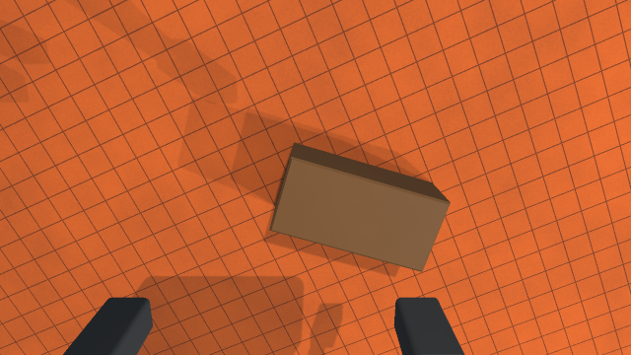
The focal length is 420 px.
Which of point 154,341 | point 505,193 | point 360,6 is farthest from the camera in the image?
point 154,341

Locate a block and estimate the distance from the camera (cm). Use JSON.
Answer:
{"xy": [359, 208], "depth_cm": 16.3}

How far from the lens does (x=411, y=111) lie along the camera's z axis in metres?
0.181

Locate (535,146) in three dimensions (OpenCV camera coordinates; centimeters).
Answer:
(9.6, -1.4, 18.5)

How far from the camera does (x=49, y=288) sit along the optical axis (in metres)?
0.204

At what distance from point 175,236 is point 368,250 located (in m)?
0.091

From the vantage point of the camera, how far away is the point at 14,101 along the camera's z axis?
18.0 cm

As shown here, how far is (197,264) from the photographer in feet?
0.659

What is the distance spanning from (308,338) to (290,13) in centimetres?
15.3

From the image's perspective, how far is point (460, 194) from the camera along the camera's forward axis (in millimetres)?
191

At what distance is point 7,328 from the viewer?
0.210 meters

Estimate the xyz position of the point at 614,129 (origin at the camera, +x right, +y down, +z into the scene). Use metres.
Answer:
(0.129, -0.021, 0.183)

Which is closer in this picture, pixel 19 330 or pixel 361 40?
pixel 361 40

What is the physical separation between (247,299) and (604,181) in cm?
17.3

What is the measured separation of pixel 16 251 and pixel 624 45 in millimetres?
283

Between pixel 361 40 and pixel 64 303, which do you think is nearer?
pixel 361 40

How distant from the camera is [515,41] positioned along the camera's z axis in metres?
0.173

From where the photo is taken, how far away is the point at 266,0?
0.169 meters
